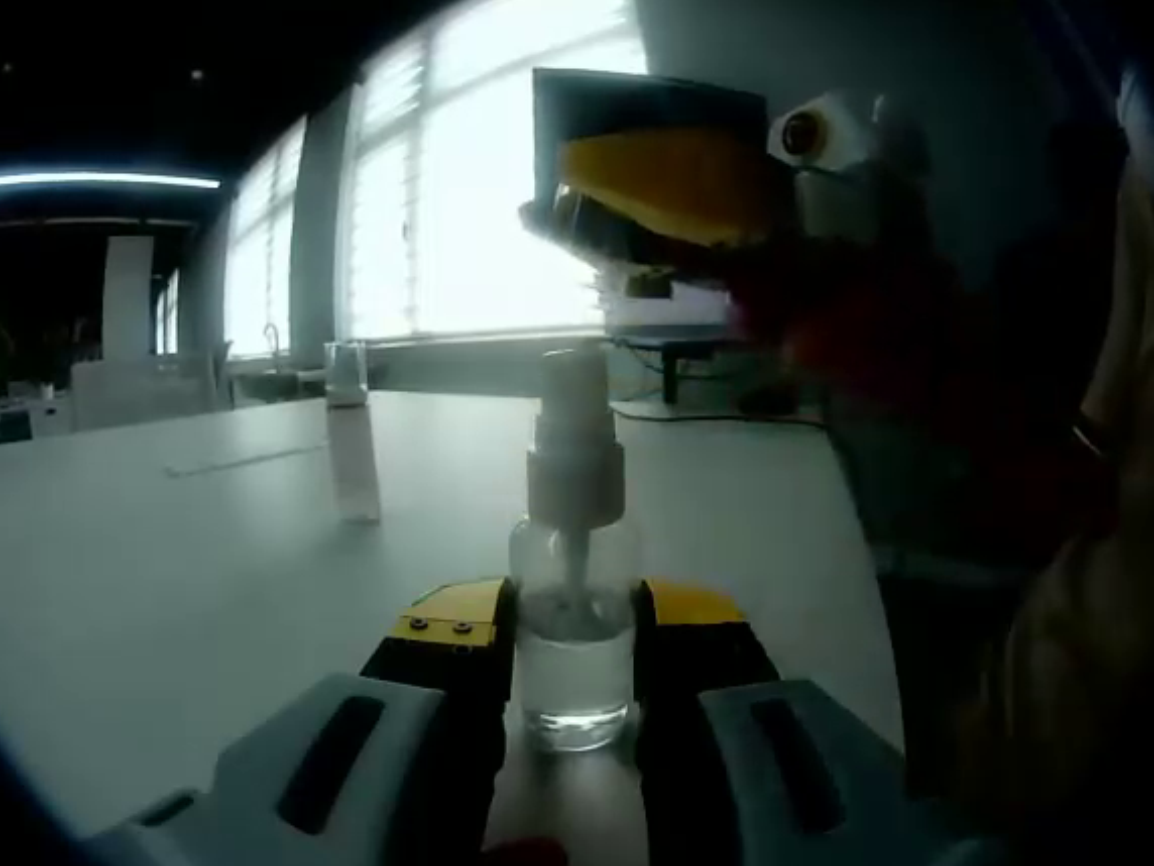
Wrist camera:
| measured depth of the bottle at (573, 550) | 8.7 cm |
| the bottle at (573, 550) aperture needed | 2.9 cm |
